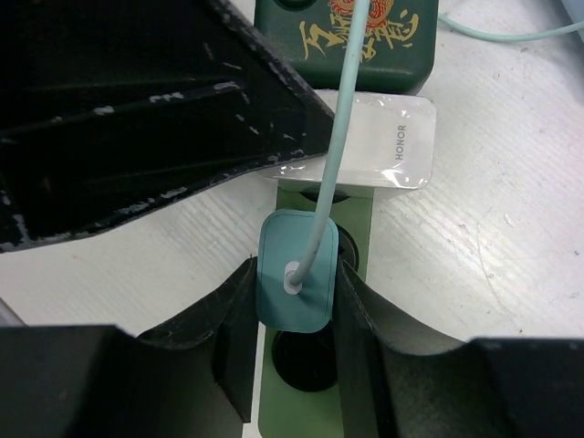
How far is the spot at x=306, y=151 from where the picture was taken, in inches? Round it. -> 4in
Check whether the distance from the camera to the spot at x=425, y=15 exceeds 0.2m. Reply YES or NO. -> NO
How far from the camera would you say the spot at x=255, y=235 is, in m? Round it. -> 0.20m
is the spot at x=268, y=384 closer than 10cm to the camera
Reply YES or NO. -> NO
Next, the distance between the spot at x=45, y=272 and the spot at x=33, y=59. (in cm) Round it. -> 20cm
